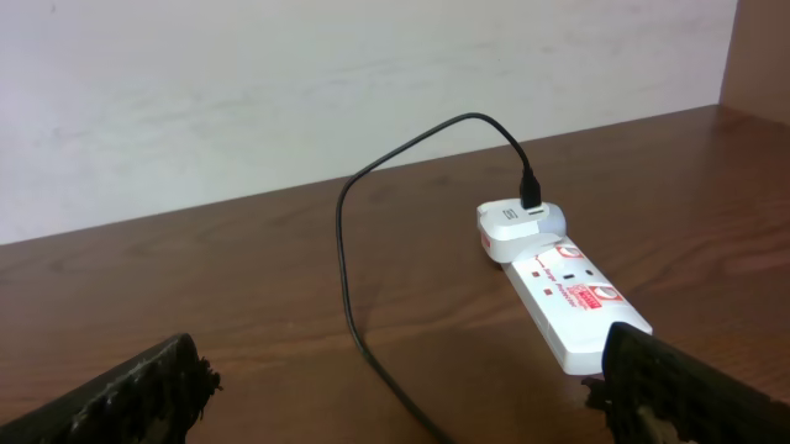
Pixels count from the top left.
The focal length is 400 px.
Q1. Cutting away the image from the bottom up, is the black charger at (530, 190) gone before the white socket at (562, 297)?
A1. no

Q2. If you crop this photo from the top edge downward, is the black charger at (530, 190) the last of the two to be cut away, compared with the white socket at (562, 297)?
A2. no

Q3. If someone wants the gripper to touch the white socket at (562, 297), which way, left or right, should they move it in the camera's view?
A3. right

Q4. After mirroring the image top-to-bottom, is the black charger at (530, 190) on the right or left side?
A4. right

